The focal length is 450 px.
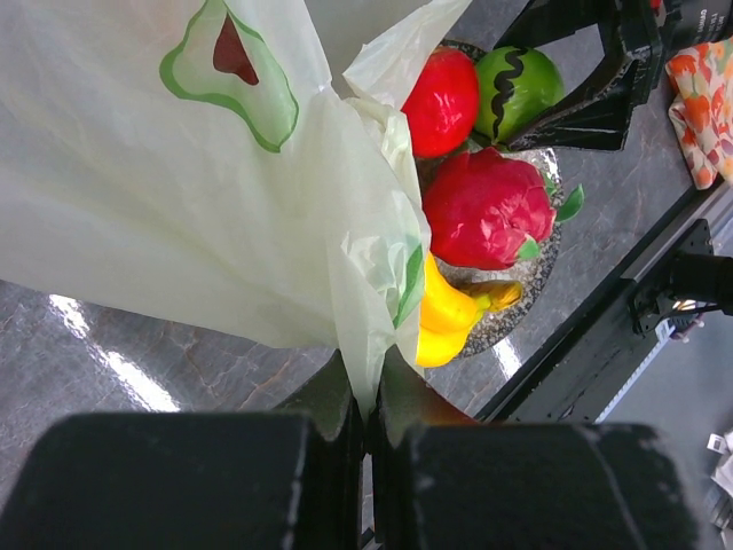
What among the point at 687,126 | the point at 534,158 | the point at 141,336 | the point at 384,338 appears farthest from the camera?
the point at 687,126

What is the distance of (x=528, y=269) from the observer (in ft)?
1.499

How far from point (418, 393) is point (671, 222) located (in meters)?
0.665

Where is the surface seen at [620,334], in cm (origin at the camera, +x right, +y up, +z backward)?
(31.7, -7.4, -57.3)

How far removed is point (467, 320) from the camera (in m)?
0.348

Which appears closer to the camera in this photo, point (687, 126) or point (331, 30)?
point (331, 30)

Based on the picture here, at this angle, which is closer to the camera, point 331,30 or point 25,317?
point 25,317

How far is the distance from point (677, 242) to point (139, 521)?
2.381 feet

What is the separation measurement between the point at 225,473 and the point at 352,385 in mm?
65

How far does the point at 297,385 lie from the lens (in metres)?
0.359

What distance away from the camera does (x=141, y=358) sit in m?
0.299

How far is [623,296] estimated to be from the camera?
1.860ft

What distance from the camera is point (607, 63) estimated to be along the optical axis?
256 mm

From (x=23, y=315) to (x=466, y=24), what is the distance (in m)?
0.409

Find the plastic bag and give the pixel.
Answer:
[172, 195]

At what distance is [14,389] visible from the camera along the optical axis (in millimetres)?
267

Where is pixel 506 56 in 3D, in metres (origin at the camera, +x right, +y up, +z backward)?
(0.105, 0.172, -0.350)

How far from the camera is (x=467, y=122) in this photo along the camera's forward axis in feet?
1.074
